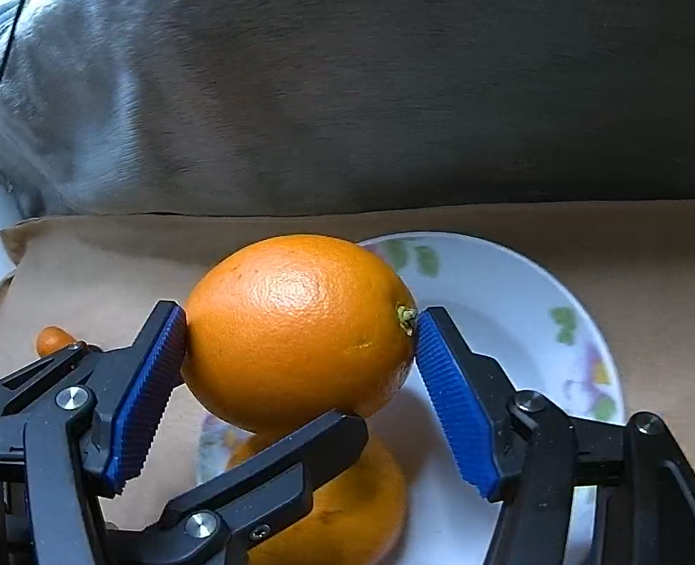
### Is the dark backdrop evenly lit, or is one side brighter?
The backdrop is brighter on the left side, where it has a shiny glare, and darker toward the right.

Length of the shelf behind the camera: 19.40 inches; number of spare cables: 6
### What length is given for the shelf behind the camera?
The shelf's length is given as 19.40 inches.

### Please tell me whether the bright orange seen at (x=294, y=327) or the white floral plate seen at (x=528, y=321) is farther from the camera.
the white floral plate

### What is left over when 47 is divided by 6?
A remainder of 5

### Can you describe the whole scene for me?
A black gripper with blue ridged pads is holding an orange above a white plate decorated with flowers and leaves. Another orange fruit sits on the plate below, and a small orange object lies off to the left. The plate rests on a brown surface in front of a dark, slightly shiny backdrop.

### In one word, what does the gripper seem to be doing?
Grasping

